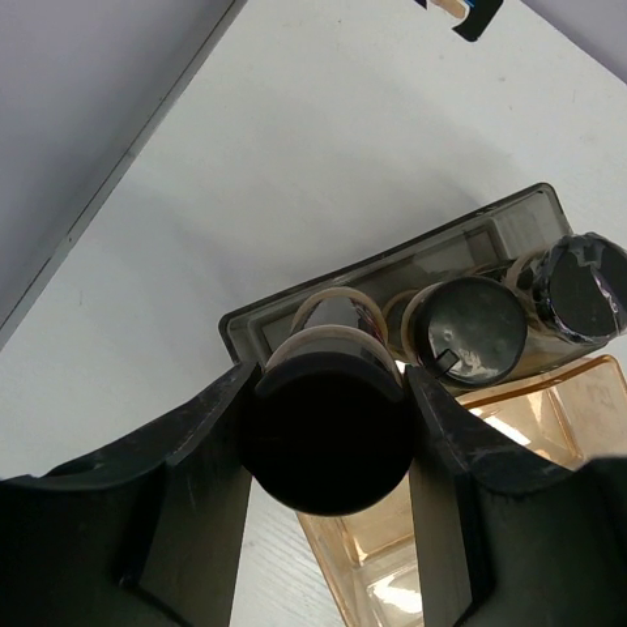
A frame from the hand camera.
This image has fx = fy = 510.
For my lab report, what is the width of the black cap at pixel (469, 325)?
About 0.041 m

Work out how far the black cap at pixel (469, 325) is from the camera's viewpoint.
About 0.180 m

